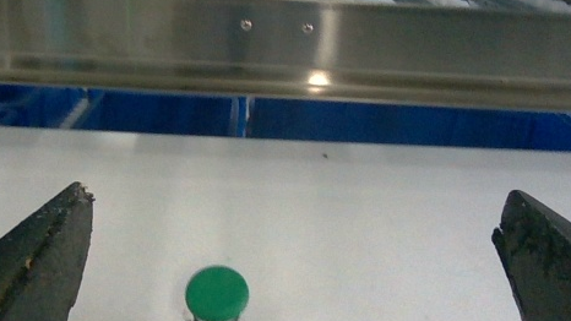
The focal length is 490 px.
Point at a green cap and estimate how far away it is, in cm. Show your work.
Position in the image: (217, 290)
Edge pixels: (185, 294), (248, 294)
Apparent size = 248 − 185 = 63 px
Physical size ≈ 3.6 cm
Depth = focal length × physical size ÷ apparent size = 490 × 3.6 ÷ 63 = 28.0 cm
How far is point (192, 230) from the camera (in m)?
0.423
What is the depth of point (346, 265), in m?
0.402
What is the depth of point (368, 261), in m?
0.405
